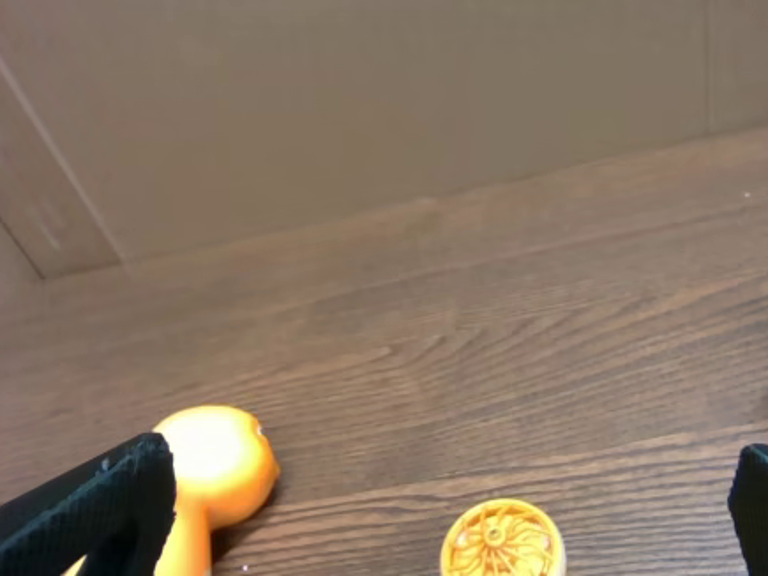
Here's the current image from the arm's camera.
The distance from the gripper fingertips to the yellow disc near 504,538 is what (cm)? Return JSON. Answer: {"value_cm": 16.6}
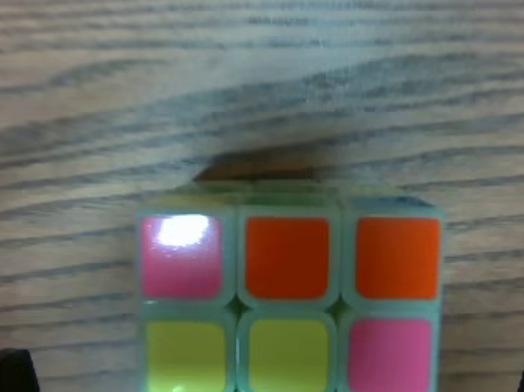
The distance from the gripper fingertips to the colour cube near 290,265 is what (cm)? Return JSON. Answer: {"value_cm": 2.3}
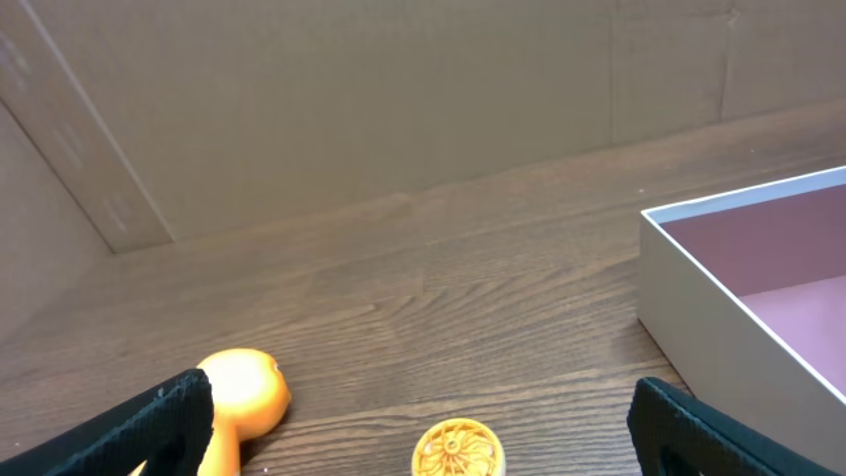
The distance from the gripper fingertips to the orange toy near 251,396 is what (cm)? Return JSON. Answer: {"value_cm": 22.6}
